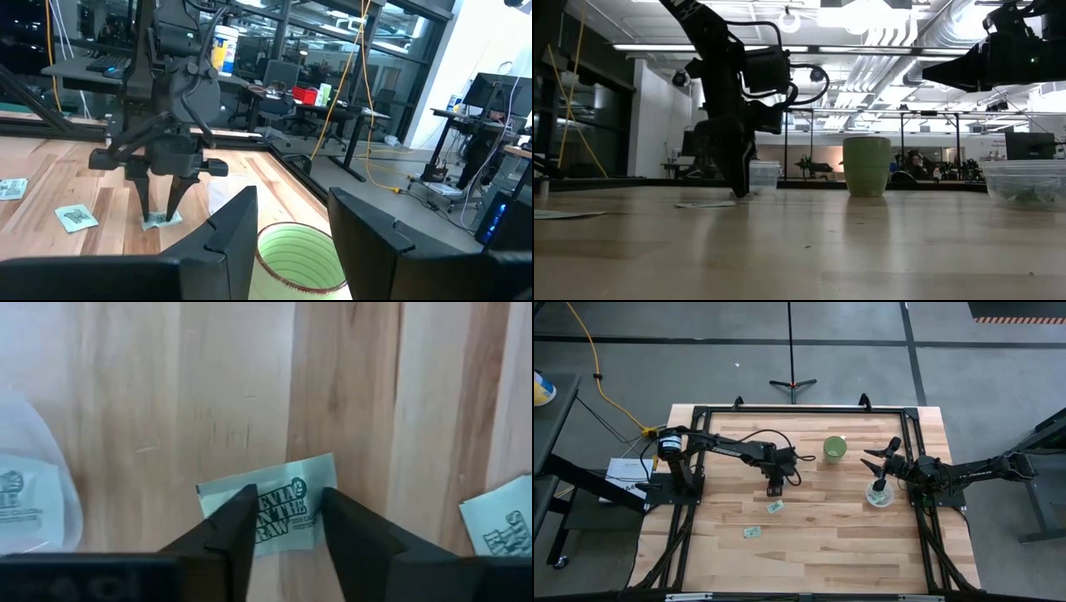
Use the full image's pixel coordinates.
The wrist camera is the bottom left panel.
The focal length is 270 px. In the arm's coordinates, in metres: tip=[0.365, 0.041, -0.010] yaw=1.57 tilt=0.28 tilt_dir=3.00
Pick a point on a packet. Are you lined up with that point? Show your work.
Packet: pixel (272, 509)
Where the gripper would land: (292, 500)
Error right in the image ≈ -0.008 m
Error up in the image ≈ -0.003 m
Image right, in the arm's axes = (cos(yaw), sin(yaw)) = (cos(1.57), sin(1.57)) = (0.001, 1.000)
Image up, in the arm's axes = (-sin(yaw), cos(yaw)) = (-1.000, 0.001)
Move = error right × image right + error up × image up = -0.008 × (0.001, 1.000) + (-0.003) × (-1.000, 0.001) = (0.003, -0.008) m
New position = tip + move = (0.365, 0.041) + (0.003, -0.008) = (0.368, 0.033) m
Distance to move = √(0.003² + (-0.008)²) = 0.009 m
Lined up (within 0.02 m)? 0.009 < 0.02, so yes
